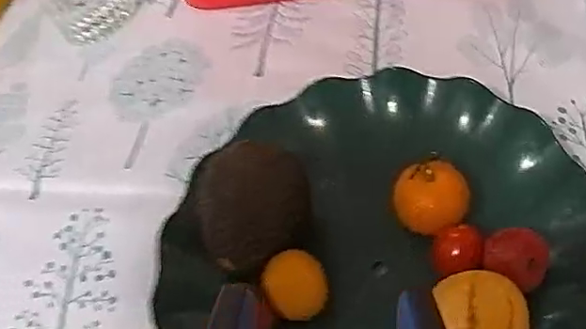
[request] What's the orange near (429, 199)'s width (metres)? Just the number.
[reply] 0.040
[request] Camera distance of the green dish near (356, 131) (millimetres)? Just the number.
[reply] 350
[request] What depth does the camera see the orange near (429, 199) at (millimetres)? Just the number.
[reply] 288
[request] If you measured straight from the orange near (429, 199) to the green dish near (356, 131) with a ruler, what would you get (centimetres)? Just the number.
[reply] 7.9
